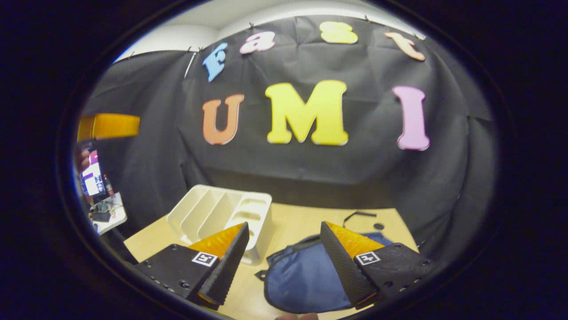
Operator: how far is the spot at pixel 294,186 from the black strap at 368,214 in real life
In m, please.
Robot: 0.40 m
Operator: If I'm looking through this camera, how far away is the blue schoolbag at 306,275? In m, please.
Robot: 0.30 m
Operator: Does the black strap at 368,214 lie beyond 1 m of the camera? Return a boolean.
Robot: False
